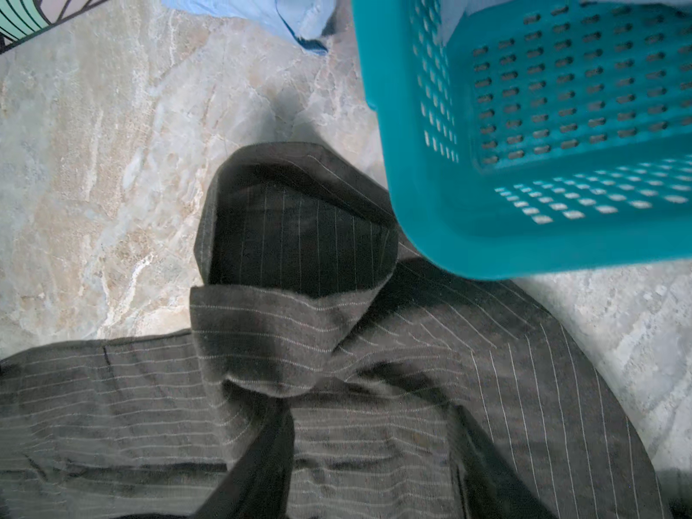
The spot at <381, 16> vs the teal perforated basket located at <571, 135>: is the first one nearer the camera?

Yes

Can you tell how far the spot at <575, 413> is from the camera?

19.1 cm

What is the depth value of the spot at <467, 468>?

7.3 cm

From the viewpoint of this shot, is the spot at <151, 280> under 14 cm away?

No

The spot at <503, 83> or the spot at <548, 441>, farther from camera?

The spot at <548, 441>

